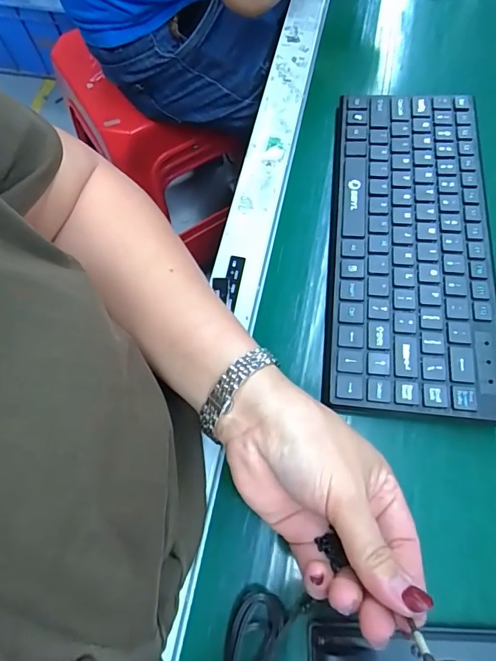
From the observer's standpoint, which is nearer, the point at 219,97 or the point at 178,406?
the point at 178,406

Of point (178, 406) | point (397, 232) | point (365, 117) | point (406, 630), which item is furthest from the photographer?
point (365, 117)

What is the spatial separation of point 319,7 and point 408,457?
1.513 ft

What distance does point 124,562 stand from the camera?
0.19 metres

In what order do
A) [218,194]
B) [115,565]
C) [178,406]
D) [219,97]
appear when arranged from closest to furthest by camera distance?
[115,565] < [178,406] < [219,97] < [218,194]

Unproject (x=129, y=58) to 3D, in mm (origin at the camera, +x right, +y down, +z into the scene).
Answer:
(-163, -373, 570)

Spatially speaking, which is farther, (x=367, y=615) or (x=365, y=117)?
(x=365, y=117)

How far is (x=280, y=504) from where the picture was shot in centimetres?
26.2

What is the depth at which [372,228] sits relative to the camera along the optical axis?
0.36 m

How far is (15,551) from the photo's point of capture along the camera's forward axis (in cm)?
15.7

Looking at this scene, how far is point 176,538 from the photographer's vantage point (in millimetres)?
276

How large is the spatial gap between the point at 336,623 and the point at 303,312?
204 mm

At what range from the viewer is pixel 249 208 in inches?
15.06

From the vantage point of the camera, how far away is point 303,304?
0.36 metres

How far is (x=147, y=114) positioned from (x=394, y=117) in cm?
44.3

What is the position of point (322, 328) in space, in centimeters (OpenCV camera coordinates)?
(5.9, -0.3, 34.9)

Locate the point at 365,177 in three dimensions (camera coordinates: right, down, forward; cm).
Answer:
(10.4, -13.5, 37.6)

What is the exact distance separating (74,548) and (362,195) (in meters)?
0.33

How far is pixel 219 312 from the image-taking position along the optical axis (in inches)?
11.19

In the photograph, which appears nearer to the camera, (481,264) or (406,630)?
(406,630)

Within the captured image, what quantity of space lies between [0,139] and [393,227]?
0.930 ft

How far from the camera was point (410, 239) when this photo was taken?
1.155 ft

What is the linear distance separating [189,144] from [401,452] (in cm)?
66.7
